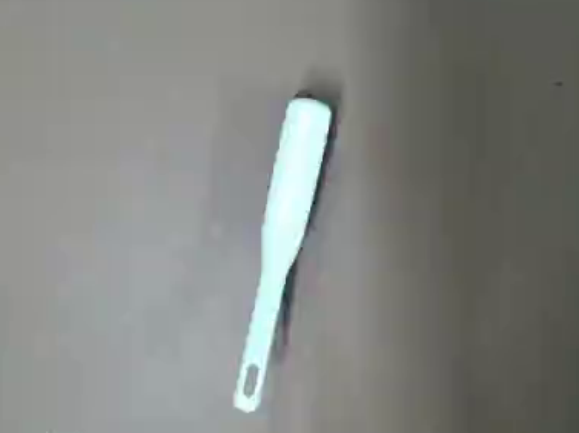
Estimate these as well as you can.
Q1. What's the depth to the surface at <318, 399> in centimeters? No need to be exact. Leave out the unit.
A1. 59

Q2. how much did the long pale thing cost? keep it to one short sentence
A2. i can't tell its price from a photo.

Q3. The surface at <183, 106> — depth in centimeters? No need to be exact. Leave out the unit.
A3. 56

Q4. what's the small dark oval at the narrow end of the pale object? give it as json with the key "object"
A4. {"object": "hole in the handle"}

Q5. How far does the brush at <281, 238> lie from the point of view of this shot in centimeters? No need to be exact. Leave out the unit.
A5. 53

Q6. Give me the depth of the surface at <248, 376>. Use centimeters. No need to be exact. Leave out the unit.
A6. 55

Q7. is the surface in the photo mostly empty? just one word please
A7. yes

